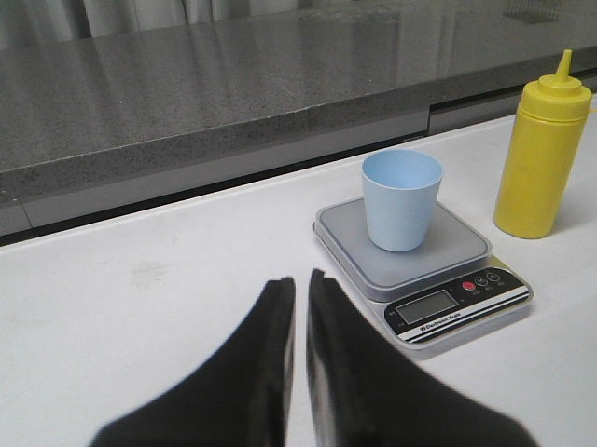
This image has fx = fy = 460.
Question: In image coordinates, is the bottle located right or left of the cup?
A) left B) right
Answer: B

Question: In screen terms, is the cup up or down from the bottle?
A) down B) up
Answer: A

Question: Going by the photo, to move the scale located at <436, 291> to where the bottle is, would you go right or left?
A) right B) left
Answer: A

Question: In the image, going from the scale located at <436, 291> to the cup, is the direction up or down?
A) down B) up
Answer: B

